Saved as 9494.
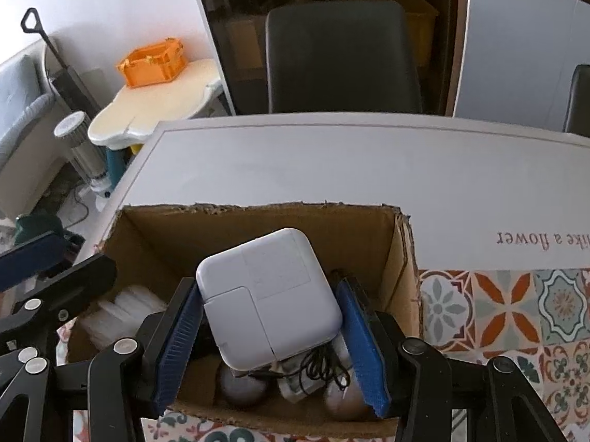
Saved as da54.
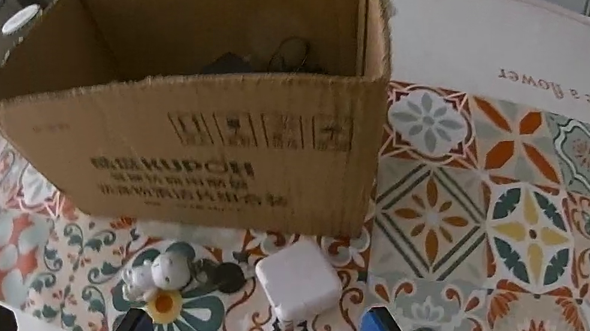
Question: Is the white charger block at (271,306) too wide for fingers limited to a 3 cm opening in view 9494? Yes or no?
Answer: yes

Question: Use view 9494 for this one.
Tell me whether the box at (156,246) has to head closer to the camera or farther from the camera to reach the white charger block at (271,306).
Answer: closer

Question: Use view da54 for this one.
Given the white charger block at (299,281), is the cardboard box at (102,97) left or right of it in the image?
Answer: left

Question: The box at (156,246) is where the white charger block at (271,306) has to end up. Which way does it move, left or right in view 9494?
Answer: left

